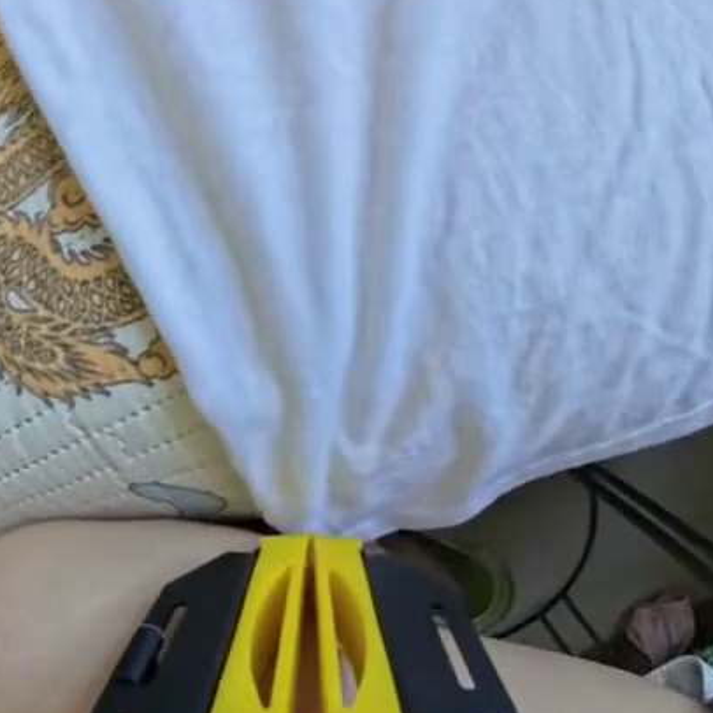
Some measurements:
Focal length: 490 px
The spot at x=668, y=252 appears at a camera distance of 6.7 inches.
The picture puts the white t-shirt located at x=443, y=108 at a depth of 6.3 inches.
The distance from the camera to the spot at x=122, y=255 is 5.9 inches.
